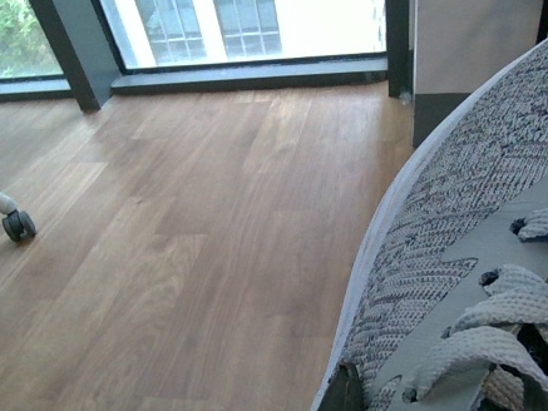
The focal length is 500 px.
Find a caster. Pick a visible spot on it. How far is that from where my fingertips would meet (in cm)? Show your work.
Where the fingertips would meet: at (359, 376), depth ≈ 10.2 cm
Caster: at (19, 227), depth ≈ 99.4 cm
Ahead = object depth - fingertip depth = 99.4 - 10.2 = 89.2 cm
Right of the fingertips ≈ -60.2 cm
Down from the fingertips ≈ -10.9 cm
Total distance = √(ahead² + right² + down²) = √(89.2² + (-60.2)² + (-10.9)²) = 108.2 cm
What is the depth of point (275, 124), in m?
1.224
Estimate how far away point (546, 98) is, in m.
0.121
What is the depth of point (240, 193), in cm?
102.1
